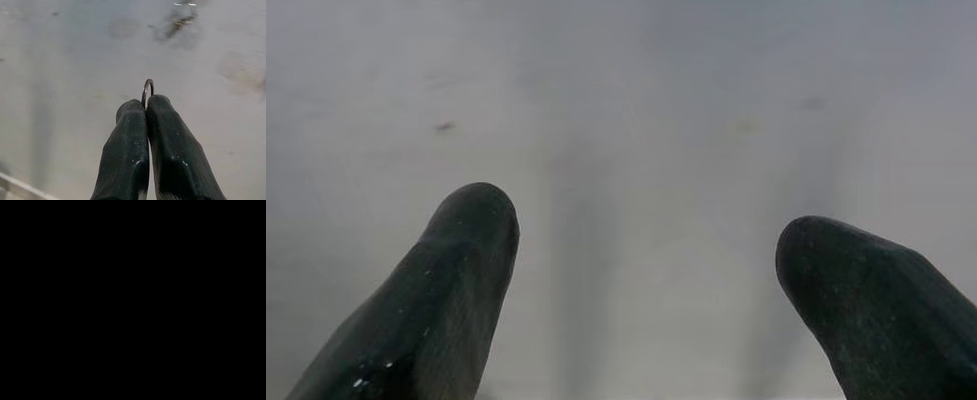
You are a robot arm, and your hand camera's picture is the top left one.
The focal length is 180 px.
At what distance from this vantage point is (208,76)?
362 millimetres

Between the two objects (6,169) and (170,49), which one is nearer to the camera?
(170,49)

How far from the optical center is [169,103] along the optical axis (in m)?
0.09

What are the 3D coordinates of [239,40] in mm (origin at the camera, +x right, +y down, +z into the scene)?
(193, -107, 319)

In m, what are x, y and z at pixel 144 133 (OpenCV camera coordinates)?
(0.004, 0.012, 0.067)

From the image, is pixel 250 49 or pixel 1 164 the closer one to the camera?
pixel 250 49

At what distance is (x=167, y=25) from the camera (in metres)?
0.34

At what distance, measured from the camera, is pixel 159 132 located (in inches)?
2.64

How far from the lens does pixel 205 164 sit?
0.199 feet

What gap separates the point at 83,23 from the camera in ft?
1.32

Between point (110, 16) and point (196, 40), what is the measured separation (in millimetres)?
186

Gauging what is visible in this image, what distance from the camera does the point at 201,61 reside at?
0.35 meters

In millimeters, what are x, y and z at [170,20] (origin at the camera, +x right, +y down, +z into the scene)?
(72, -153, 339)

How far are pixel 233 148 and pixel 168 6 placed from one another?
340 mm

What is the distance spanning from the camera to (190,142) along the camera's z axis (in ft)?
0.21

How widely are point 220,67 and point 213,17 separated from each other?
0.09 meters

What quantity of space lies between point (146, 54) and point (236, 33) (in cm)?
17.2

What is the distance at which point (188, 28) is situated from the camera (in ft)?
1.10

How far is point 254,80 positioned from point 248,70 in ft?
0.08

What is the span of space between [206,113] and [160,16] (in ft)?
0.74
